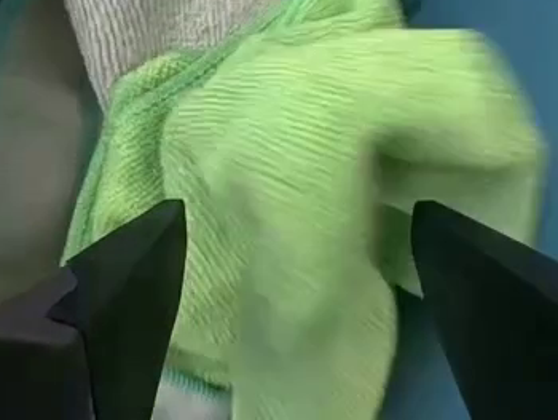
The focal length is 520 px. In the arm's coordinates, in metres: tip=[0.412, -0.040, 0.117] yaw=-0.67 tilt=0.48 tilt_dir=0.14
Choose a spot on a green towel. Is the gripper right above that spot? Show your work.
Green towel: pixel (345, 115)
Where the gripper would land: (271, 213)
Offset right in the image ~ 0.016 m
Offset up in the image ~ 0.024 m
Image right, in the arm's axes = (cos(yaw), sin(yaw)) = (cos(-0.67), sin(-0.67)) = (0.784, -0.621)
Image up, in the arm's axes = (-sin(yaw), cos(yaw)) = (0.621, 0.784)
Move = offset right * image right + offset up * image up = 0.016 * (0.784, -0.621) + 0.024 * (0.621, 0.784) = (0.027, 0.009) m
New position = tip + move = (0.412, -0.040) + (0.027, 0.009) = (0.439, -0.031) m
Length of the move = sqrt(0.027**2 + 0.009**2) = 0.028 m
Lined up (within 0.02 m)? 0.028 >= 0.02, so no
